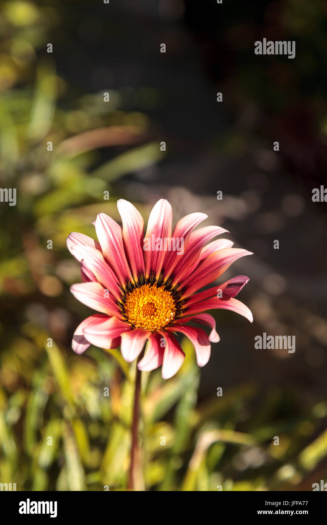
Input: 3 cm: is the gazania flower at pixel (153, 285) wider than that? (Y/N)
Output: Y
Input: 2 cm: is the striped petal at pixel (133, 235) wider than that? (Y/N)
Output: N
Input: 4 cm: is the orange pollen disc wider than that? (Y/N)
Output: N
